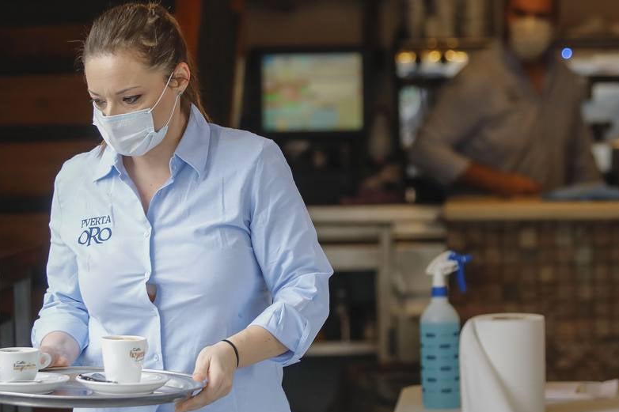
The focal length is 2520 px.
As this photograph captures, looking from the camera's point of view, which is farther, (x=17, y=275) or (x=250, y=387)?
(x=17, y=275)

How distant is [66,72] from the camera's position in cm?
1060

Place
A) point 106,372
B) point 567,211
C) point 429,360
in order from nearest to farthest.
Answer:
1. point 106,372
2. point 429,360
3. point 567,211

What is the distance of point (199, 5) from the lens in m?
10.3

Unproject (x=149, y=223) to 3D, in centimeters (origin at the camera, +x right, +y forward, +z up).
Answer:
(-28, 440, -3)

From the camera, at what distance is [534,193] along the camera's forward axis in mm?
10706

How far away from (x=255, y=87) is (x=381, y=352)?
4.66 meters

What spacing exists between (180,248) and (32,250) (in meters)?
3.67

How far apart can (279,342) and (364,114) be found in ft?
36.8

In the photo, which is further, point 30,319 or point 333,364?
point 333,364

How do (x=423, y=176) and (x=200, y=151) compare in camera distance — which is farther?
(x=423, y=176)

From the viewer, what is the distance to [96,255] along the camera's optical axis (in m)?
4.43

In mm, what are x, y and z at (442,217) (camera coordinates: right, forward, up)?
(543, 10259, -45)

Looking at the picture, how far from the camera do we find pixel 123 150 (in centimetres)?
440

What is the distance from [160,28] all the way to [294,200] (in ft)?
1.25

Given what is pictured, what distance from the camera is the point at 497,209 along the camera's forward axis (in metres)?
9.53

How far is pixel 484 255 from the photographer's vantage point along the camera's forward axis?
9613 mm

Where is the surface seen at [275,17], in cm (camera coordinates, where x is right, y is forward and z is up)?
(-21, 1608, 120)

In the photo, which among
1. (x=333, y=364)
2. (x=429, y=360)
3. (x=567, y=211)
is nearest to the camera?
(x=429, y=360)

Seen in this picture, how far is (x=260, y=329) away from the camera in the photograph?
164 inches

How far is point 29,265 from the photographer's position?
7.87 meters

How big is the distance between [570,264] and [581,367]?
0.41 metres

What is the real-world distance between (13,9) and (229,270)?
277 inches
